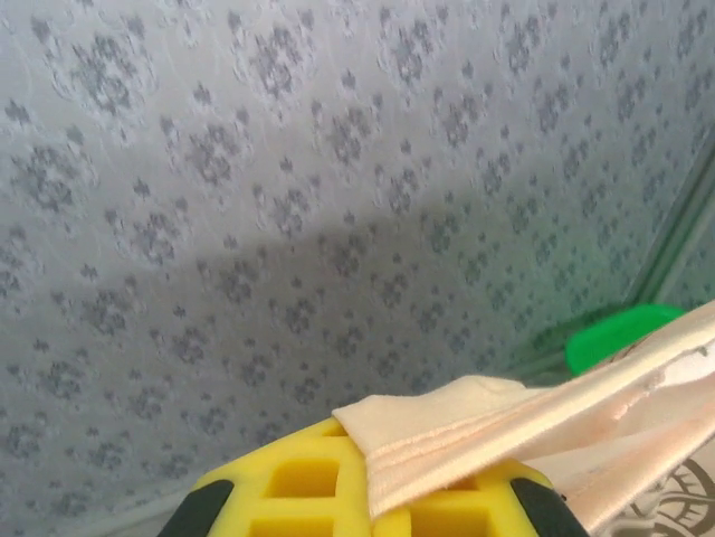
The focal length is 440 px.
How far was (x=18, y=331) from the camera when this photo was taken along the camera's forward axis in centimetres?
36.3

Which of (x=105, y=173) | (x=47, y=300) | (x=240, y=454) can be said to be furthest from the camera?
(x=240, y=454)

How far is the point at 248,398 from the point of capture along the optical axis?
0.523 meters

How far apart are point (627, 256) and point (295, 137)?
23.06 inches

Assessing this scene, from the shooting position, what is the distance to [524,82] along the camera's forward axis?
1.399ft

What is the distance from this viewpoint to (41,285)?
349mm

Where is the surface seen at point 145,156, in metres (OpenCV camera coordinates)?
(-0.163, -0.085, 0.327)

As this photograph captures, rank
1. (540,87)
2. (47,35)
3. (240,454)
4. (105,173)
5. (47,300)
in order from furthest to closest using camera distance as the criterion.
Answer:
(240,454)
(540,87)
(47,300)
(105,173)
(47,35)

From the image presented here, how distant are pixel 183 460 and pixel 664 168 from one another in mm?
742

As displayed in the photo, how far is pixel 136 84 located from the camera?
299 millimetres

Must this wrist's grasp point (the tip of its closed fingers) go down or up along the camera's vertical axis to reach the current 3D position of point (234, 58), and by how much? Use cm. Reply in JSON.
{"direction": "up", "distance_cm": 18.7}

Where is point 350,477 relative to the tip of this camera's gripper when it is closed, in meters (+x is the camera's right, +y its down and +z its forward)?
(-0.003, -0.005, -0.029)

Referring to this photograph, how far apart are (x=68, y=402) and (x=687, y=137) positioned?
79.9 cm

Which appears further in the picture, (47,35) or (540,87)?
(540,87)

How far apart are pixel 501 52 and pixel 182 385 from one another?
0.461 meters

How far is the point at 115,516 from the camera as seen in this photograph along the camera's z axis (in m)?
0.525

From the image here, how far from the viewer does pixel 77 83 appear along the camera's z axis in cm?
28.5

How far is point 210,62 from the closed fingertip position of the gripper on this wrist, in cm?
30.3

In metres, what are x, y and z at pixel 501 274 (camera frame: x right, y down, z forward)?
(0.185, 0.007, 0.586)

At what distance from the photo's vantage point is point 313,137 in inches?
14.65

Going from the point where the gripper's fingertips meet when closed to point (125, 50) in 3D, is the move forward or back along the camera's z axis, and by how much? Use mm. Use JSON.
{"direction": "forward", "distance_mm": 193}

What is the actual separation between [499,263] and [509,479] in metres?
0.534

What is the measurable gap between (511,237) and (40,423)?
0.552m

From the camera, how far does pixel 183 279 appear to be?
0.398 meters

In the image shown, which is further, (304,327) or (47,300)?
(304,327)

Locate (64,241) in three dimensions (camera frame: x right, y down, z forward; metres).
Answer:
(-0.232, -0.022, 0.337)

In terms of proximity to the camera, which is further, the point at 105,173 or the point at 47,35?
the point at 105,173
